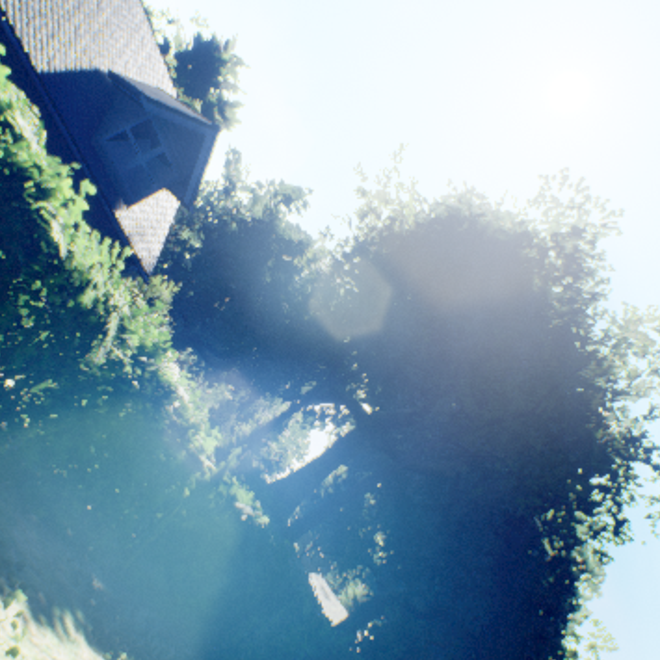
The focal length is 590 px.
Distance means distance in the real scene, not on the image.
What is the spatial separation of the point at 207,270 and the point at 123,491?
56.0m

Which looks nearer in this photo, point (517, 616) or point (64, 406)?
point (64, 406)

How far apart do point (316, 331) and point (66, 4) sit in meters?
31.0

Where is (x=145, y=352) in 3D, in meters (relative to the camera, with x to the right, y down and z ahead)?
(-2.12, 0.27, 6.70)

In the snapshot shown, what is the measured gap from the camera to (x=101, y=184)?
15099 millimetres

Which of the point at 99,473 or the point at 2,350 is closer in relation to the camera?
the point at 2,350

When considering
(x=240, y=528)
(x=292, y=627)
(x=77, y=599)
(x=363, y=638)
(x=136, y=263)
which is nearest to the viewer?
(x=77, y=599)

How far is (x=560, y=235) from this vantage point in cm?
3856

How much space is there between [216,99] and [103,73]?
1651 inches

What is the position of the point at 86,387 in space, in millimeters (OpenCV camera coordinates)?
(-2701, 647, 6409)

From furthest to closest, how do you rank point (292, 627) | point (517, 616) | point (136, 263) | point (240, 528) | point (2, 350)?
1. point (517, 616)
2. point (136, 263)
3. point (292, 627)
4. point (240, 528)
5. point (2, 350)

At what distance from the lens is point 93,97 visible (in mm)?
15140

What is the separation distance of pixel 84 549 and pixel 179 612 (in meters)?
2.93

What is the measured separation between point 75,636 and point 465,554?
4200cm

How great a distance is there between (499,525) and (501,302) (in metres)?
14.3

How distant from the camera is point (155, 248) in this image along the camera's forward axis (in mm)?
17741

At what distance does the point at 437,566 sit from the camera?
151 feet

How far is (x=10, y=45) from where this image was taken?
12.6 meters

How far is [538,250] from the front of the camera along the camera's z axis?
3621cm

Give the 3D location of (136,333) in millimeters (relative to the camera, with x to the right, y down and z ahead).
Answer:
(-2268, 54, 6832)

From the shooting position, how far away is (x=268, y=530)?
992 cm

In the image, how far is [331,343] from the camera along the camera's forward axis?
4794cm
